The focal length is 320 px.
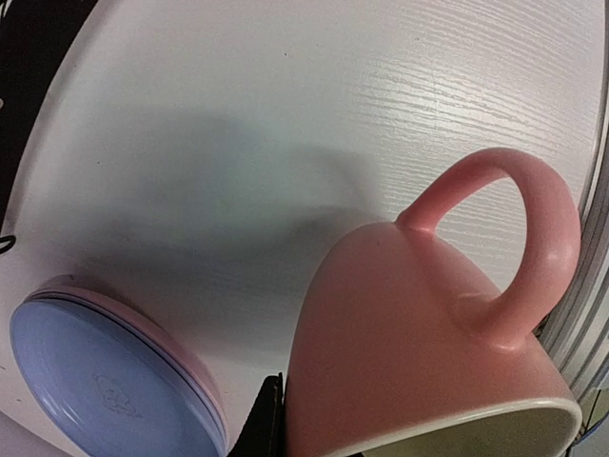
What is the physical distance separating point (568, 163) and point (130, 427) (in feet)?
1.231

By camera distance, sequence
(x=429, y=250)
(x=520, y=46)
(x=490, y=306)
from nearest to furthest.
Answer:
(x=490, y=306) → (x=429, y=250) → (x=520, y=46)

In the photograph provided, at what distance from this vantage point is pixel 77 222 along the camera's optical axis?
0.184 m

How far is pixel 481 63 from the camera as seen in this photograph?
0.445ft

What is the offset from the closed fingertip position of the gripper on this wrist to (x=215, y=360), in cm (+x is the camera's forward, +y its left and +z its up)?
(11.3, 5.5, -4.2)

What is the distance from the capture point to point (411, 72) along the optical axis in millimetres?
142

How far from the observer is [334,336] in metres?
0.074

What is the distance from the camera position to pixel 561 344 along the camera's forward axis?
0.175 m

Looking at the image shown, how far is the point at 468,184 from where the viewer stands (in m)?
0.077

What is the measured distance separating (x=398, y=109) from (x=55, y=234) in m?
0.235

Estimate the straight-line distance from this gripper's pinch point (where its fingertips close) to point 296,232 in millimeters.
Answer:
93

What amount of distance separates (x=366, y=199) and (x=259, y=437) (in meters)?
0.126

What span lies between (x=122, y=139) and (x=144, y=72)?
0.040 m

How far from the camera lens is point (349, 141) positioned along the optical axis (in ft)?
0.510

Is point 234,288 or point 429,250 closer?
point 429,250

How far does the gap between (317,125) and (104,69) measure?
13.0 centimetres

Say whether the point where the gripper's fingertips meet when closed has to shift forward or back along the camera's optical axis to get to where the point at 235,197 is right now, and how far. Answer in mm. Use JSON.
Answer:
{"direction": "forward", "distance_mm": 76}

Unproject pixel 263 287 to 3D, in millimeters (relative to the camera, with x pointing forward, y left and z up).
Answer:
(184, 19, -37)

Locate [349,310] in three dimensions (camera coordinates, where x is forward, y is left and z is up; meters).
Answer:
(0.078, -0.013, -0.022)

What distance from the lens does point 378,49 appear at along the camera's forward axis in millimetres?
140

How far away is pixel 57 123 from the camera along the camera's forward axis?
16.4cm

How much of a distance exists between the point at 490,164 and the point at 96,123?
19.6 cm

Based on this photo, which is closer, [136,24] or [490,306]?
[490,306]

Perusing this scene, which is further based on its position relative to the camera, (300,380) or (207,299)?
(207,299)

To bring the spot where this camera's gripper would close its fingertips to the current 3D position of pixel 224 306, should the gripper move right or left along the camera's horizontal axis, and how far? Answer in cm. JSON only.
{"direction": "left", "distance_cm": 4.3}

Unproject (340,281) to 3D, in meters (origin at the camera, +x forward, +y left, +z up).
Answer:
(0.097, -0.013, -0.018)

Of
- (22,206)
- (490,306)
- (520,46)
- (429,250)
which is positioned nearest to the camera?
(490,306)
